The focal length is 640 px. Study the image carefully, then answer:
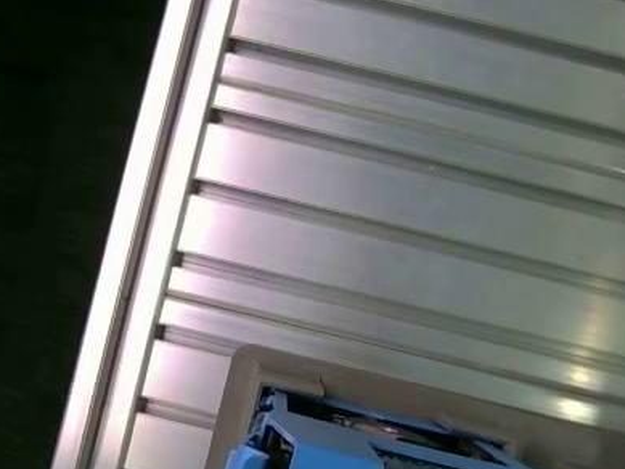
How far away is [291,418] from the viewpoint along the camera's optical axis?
215 mm

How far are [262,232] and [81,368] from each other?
0.120 metres

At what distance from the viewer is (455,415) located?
32.6 cm

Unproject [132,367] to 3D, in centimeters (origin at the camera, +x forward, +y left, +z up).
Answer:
(32.8, 9.5, -7.0)

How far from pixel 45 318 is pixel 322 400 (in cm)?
95.9

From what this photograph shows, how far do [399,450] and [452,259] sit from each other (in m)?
0.148

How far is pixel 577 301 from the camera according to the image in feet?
1.123

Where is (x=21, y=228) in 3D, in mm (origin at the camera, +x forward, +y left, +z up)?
(1140, 530, 10)

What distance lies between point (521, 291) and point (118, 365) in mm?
219

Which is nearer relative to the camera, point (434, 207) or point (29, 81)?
point (434, 207)

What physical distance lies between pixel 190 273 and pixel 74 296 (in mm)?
874

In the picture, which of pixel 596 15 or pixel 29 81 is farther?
pixel 29 81

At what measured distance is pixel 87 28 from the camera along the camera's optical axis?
3.897 feet

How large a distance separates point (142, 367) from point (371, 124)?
178 mm

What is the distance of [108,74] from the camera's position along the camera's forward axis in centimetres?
117.7

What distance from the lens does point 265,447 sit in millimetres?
186

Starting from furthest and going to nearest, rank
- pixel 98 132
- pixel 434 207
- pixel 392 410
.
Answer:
pixel 98 132 → pixel 434 207 → pixel 392 410

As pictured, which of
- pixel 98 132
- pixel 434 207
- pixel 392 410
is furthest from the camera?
pixel 98 132

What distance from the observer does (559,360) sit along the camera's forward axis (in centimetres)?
33.9

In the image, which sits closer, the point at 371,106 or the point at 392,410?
the point at 392,410

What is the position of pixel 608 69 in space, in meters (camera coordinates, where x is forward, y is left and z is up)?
(0.357, -0.160, 0.089)

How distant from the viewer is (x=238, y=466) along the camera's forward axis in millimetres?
171

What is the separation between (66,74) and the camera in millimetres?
1176
